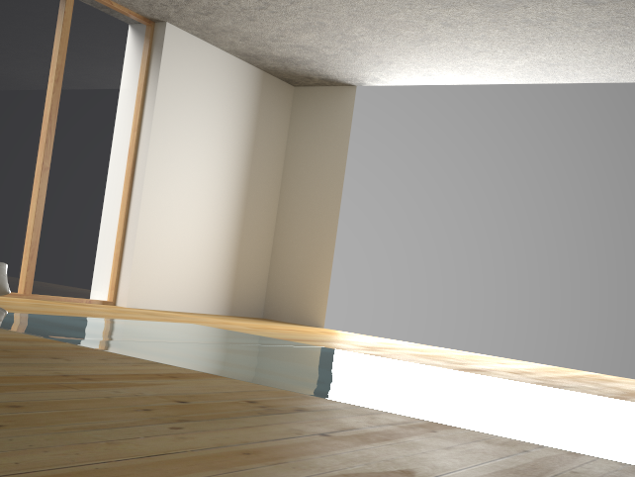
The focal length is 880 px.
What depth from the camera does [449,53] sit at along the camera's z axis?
24.2 feet

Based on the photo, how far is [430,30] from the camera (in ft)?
22.3

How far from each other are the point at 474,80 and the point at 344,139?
144 cm

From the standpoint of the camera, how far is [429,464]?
2.00 meters

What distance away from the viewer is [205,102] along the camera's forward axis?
7.98 m

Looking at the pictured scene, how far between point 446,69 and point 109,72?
2939mm

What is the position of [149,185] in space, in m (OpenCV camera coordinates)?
(-1.43, -0.45, 7.42)

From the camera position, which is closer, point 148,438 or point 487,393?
point 148,438

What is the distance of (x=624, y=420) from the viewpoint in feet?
12.2

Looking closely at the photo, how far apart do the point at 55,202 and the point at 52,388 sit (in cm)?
465

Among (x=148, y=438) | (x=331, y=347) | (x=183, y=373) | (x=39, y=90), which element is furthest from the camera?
(x=39, y=90)

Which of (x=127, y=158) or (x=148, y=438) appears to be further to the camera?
(x=127, y=158)

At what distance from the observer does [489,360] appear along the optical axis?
6.98m

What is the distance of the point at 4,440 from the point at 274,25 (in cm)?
596

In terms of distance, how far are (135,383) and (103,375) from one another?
14 cm

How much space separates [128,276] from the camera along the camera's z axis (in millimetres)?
7316

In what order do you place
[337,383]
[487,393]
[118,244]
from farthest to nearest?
[118,244] > [487,393] > [337,383]

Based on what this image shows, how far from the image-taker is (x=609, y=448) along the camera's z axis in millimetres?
2732

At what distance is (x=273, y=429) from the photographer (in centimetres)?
218

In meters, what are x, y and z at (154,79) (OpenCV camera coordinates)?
(-1.39, -1.35, 7.42)

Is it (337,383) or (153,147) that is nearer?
(337,383)

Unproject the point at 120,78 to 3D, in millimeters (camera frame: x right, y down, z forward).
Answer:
(-1637, -1325, 7215)
